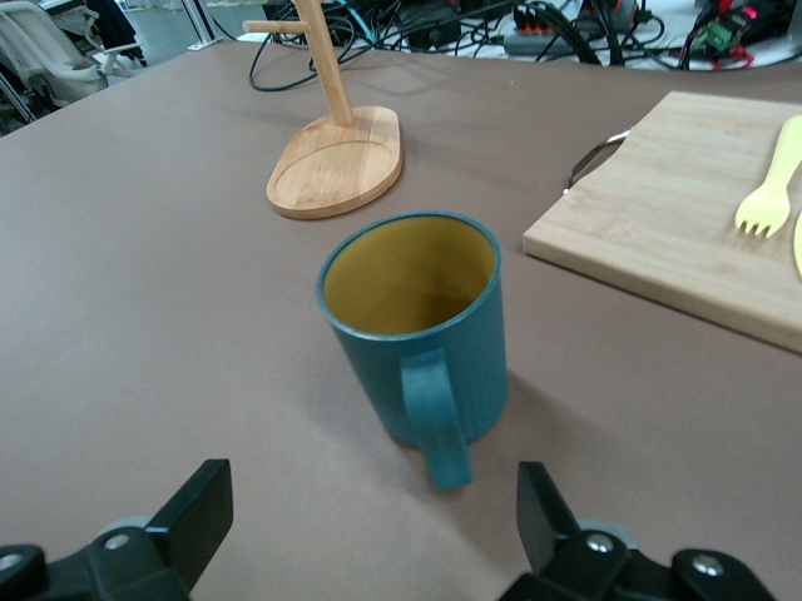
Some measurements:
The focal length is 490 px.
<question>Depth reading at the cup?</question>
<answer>Around 27 centimetres.</answer>
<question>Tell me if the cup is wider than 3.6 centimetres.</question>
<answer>Yes.</answer>
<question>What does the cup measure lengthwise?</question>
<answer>Around 12 centimetres.</answer>
